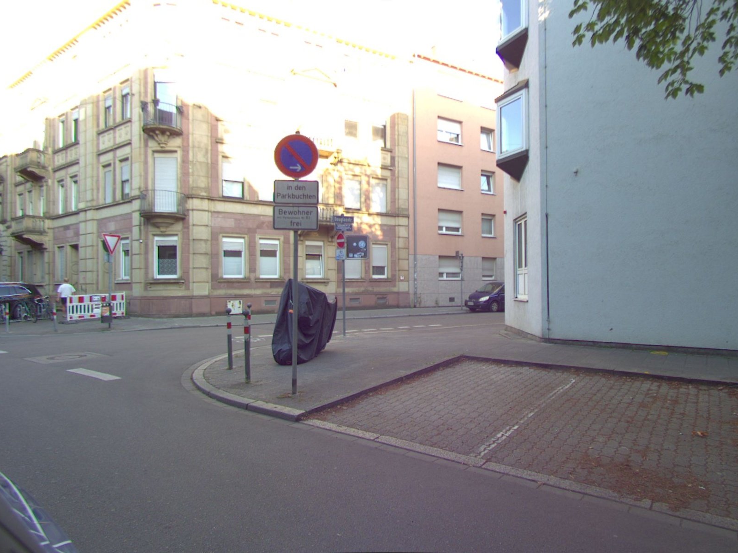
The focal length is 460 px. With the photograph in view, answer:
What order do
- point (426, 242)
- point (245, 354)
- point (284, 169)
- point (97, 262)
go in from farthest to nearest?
point (426, 242) > point (97, 262) > point (245, 354) > point (284, 169)

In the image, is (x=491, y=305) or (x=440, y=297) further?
(x=440, y=297)

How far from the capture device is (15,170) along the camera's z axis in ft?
98.8

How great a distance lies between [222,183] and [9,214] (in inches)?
734

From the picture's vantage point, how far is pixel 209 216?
67.8 feet

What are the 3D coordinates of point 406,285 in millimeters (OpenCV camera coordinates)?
(2128, 452, 25806)

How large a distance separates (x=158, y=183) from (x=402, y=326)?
1223 cm

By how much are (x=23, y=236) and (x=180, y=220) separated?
1190 cm

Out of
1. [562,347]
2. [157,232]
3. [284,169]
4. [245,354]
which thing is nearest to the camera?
[284,169]

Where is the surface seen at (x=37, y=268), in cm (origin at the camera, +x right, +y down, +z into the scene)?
(-1900, -47, 2734)

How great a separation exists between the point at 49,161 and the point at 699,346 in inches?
1222

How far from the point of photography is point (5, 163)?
3087 centimetres

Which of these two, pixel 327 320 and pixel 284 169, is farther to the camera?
pixel 327 320

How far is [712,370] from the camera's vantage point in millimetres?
6757

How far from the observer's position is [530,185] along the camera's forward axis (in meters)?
10.7

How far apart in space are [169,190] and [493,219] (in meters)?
19.1

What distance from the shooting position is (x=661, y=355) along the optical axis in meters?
8.14

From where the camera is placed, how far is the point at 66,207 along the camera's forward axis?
25.4m

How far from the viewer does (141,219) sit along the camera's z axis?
66.7ft

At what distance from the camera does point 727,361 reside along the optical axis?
24.7ft

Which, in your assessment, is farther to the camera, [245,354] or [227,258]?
[227,258]

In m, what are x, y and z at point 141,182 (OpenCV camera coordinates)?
(-9.83, -3.98, 20.43)

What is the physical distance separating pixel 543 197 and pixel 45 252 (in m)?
27.6
